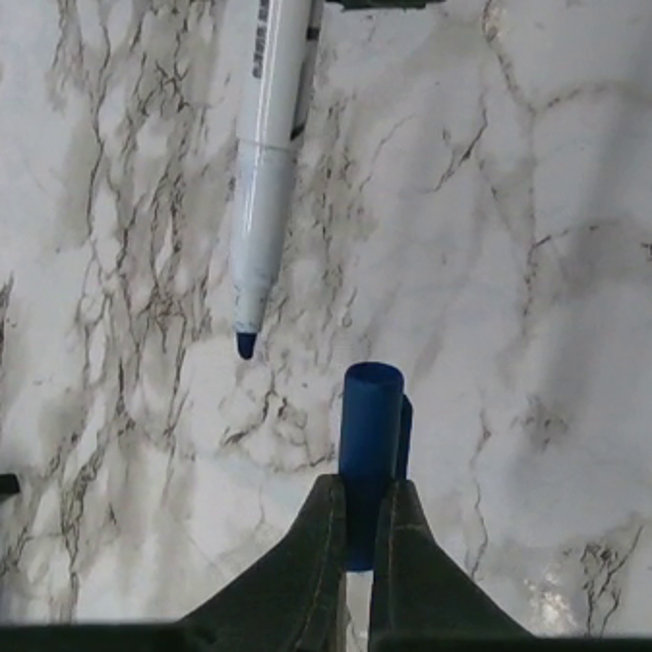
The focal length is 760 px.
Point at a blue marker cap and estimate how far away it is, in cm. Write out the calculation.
Location: (370, 434)
Opposite edges: (338, 465), (394, 468)
Apparent size = sqrt((394 - 338)**2 + (468 - 465)**2) = 56 px
True size ~ 1.0 cm
Depth = focal length * true size / apparent size = 760 * 1.0 / 56 = 13.6 cm
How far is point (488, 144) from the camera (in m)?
0.234
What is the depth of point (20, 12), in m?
0.326
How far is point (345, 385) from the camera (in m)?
0.138
